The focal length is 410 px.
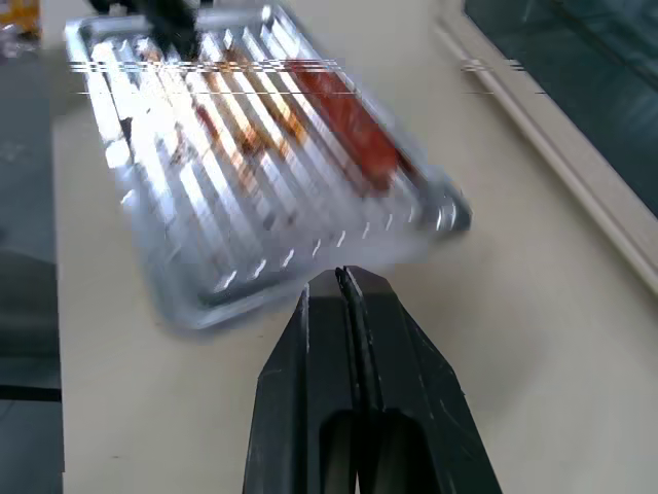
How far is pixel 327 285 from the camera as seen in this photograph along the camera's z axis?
8.0 centimetres

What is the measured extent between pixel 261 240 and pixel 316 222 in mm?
31

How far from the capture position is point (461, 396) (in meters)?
0.062

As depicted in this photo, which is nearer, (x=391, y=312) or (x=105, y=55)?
(x=391, y=312)

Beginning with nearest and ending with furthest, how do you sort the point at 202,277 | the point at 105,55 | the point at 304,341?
the point at 304,341, the point at 202,277, the point at 105,55

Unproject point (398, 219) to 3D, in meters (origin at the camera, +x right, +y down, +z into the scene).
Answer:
(0.041, -0.015, 0.225)

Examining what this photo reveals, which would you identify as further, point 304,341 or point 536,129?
point 536,129

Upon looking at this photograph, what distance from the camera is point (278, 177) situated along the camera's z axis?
0.238 metres

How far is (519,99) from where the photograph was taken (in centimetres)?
25.1

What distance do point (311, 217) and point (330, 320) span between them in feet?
0.516

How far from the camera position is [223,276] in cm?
19.7

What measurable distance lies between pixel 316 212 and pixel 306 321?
0.160 meters

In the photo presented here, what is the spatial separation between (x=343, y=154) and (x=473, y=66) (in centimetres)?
11.9

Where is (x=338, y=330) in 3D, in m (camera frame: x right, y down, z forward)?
(0.002, 0.014, 0.068)

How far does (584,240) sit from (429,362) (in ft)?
0.720

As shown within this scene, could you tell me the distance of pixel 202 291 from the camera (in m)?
0.190

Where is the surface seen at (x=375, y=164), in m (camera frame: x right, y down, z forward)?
(0.031, -0.049, 0.242)

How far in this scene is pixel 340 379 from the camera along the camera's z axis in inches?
2.38

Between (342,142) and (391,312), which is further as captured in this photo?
(342,142)

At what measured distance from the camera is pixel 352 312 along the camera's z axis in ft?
0.242

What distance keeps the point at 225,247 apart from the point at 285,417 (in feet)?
0.519

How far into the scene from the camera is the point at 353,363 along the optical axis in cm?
6.5

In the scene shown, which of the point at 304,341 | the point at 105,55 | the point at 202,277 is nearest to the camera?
the point at 304,341
